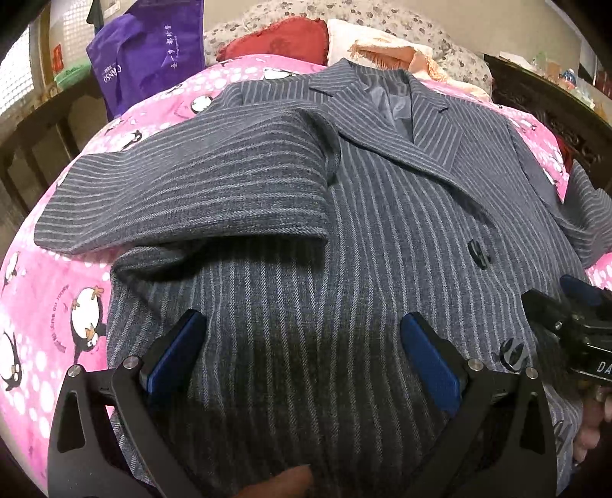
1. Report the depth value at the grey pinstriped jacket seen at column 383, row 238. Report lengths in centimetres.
13 cm
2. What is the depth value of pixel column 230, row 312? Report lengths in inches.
4 in
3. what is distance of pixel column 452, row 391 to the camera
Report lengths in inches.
2 in
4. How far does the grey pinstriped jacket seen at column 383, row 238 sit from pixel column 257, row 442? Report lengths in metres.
0.12 m
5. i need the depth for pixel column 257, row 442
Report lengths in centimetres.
6 cm
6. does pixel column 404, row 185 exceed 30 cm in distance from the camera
no
